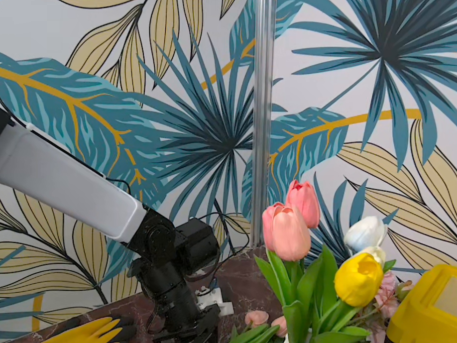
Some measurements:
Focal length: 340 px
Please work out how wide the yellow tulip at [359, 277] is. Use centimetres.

3.9 cm

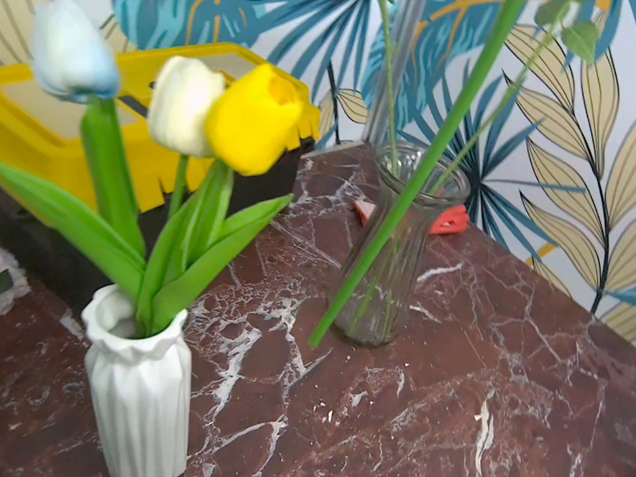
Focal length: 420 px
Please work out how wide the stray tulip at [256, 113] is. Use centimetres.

4.5 cm

